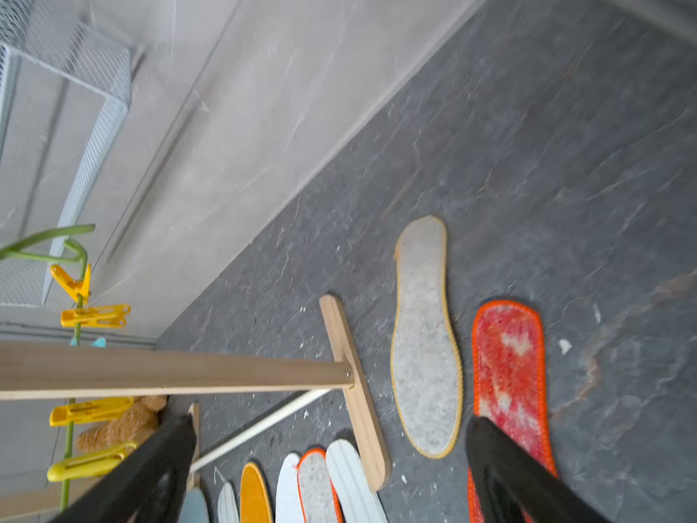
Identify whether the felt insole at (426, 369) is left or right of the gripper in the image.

right

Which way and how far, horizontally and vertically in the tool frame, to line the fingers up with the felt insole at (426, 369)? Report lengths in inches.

3.6 inches right / 5.4 inches down

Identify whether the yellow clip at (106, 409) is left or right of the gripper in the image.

left

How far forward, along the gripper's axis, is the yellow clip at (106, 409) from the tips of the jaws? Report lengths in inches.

~4.4 inches

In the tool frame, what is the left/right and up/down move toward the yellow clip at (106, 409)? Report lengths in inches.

7.9 inches left / 5.4 inches down

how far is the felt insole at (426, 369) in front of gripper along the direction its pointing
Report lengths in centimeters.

~16.1 centimeters

